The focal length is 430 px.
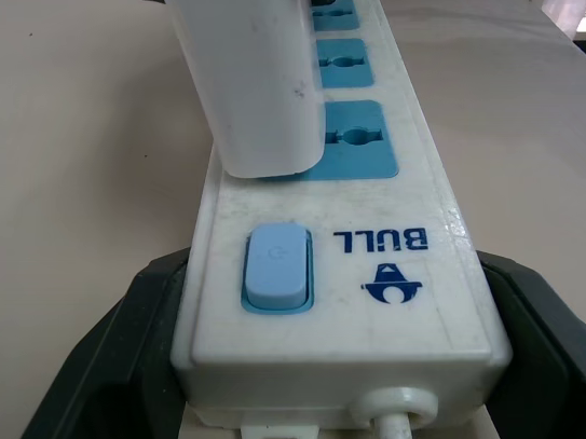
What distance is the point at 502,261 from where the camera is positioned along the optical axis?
0.08 metres

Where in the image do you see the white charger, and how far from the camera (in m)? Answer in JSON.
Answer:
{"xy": [251, 79], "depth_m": 0.076}

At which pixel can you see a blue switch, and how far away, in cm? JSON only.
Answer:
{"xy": [277, 265], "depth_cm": 7.6}

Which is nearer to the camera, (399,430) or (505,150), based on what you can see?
(399,430)

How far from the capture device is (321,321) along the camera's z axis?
0.07m

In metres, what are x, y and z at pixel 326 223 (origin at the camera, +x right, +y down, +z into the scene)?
(0.007, 0.001, 0.086)

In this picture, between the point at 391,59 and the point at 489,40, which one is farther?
the point at 489,40

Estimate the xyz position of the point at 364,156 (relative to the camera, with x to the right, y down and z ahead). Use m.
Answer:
(0.016, -0.014, 0.099)

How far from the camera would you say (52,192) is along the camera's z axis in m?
0.14

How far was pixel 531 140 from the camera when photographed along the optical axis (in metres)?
0.17

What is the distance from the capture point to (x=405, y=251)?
8.1 centimetres

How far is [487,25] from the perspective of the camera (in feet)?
0.80

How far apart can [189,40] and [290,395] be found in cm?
6.3

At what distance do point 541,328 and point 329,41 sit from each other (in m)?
0.11

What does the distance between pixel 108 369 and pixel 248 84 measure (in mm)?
52

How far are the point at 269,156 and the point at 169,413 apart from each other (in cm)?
5.2

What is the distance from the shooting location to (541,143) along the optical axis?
0.538 feet

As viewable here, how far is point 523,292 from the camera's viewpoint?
0.07m

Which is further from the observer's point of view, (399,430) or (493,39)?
(493,39)
